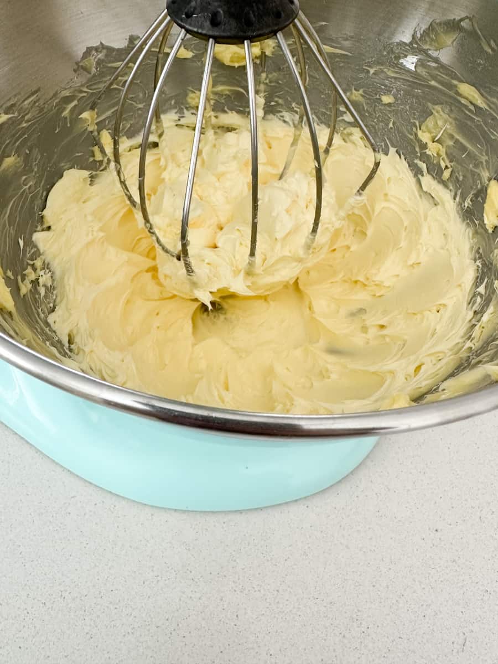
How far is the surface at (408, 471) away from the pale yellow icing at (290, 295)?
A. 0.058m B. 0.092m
B
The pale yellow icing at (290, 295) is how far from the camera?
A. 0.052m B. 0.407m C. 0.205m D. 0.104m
B
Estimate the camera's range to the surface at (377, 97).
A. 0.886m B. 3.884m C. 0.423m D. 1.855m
C
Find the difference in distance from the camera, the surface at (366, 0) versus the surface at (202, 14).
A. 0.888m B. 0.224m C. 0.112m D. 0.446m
C
